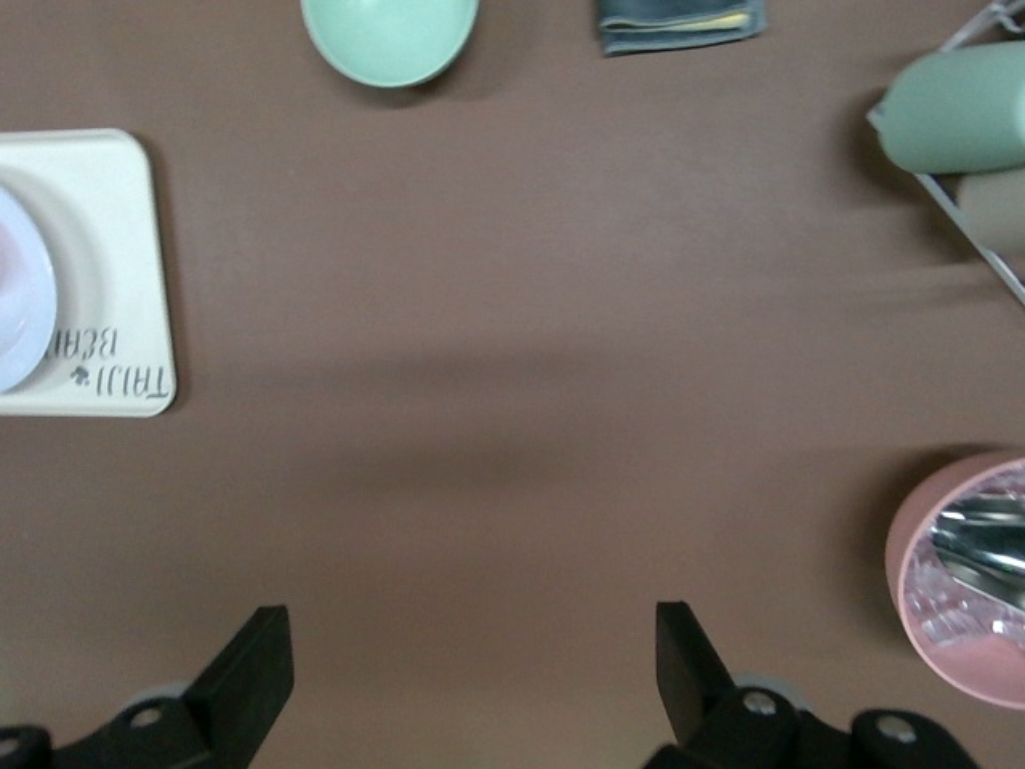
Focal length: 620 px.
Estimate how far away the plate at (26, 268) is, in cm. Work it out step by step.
True span ≈ 15.8 cm
Edges: (28, 213), (28, 375)
Apparent span = 375 - 213 = 162 px
Distance = focal length · true span / apparent span = 620 · 15.8 / 162 = 60.5 cm
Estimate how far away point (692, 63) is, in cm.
48.7
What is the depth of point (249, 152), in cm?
54.9
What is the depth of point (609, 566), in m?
0.577
